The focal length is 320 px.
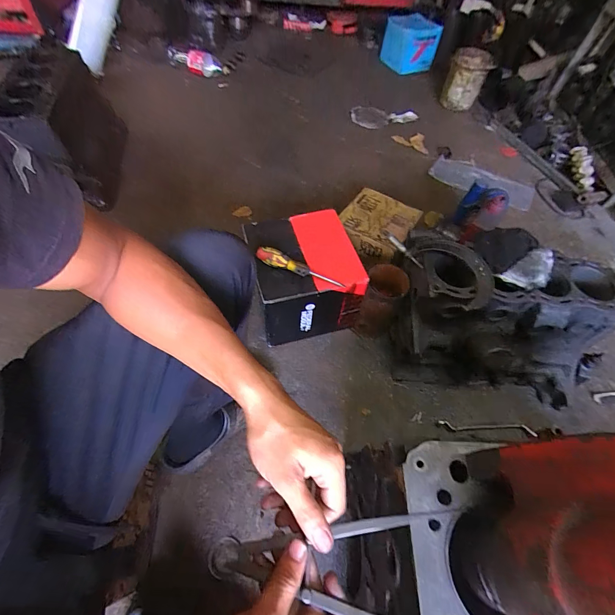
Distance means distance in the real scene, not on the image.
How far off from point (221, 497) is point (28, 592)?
1.255 feet

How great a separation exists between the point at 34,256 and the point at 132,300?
0.330 feet

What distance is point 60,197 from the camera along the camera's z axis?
0.230 meters

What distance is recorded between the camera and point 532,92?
139.9cm

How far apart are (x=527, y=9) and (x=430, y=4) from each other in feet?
1.719

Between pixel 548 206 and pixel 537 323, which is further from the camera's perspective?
pixel 548 206

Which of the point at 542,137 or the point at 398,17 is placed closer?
the point at 542,137

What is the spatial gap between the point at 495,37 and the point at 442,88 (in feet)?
2.127

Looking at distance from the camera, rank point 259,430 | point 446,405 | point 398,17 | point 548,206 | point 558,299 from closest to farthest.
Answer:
1. point 259,430
2. point 558,299
3. point 446,405
4. point 548,206
5. point 398,17

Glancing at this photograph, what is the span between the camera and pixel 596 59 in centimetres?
125.0

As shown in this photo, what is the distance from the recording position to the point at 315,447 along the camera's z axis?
270 mm

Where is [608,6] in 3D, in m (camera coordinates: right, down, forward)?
(1.067, -1.064, 1.134)

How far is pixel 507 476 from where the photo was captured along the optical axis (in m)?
0.277

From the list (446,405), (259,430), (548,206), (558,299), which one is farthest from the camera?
(548,206)

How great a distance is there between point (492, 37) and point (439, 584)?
2276mm

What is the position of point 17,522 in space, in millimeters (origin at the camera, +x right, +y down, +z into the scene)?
(-259, 191, 285)

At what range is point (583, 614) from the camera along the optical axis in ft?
0.549

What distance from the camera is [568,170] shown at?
3.999 ft

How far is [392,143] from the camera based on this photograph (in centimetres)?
139.2

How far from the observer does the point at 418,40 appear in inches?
60.94

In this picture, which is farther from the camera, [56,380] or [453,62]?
[453,62]

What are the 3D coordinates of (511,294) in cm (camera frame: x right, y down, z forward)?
(39.0, -2.5, 61.3)

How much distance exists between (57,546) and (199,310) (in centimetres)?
25.8
